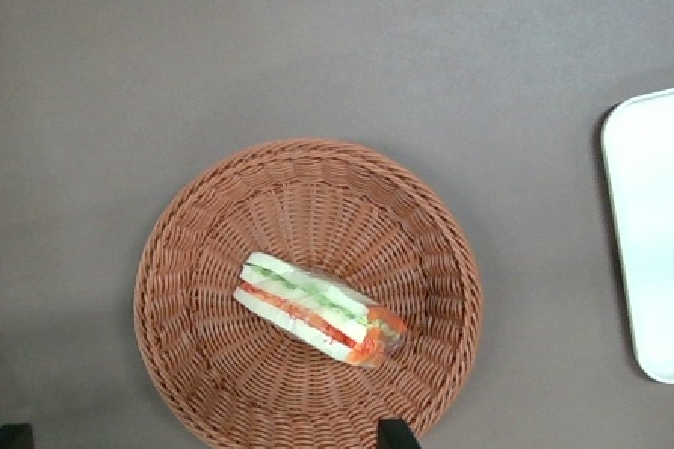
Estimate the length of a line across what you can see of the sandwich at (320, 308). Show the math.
Physical size ≈ 5.3 cm
Opposite edges: (301, 341), (335, 282)
Apparent size = sqrt((335 - 301)^2 + (341 - 282)^2) = 68 px
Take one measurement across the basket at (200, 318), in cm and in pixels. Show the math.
Physical size ≈ 29.3 cm
Opposite edges: (158, 389), (456, 222)
Apparent size = sqrt((456 - 158)^2 + (389 - 222)^2) = 342 px
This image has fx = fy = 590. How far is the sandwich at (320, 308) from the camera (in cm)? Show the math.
Depth = focal length * physical size / apparent size = 590 * 5.3 / 68 = 46.0 cm
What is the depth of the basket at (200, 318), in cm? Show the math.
Depth = focal length * physical size / apparent size = 590 * 29.3 / 342 = 50.5 cm
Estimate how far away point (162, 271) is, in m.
0.511
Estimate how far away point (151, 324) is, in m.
0.510
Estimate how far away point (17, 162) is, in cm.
54.6
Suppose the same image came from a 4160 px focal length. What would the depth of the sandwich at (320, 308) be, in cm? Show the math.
Depth = focal length * physical size / apparent size = 4160 * 5.3 / 68 = 324.2 cm
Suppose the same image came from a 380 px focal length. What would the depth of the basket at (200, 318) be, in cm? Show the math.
Depth = focal length * physical size / apparent size = 380 * 29.3 / 342 = 32.6 cm
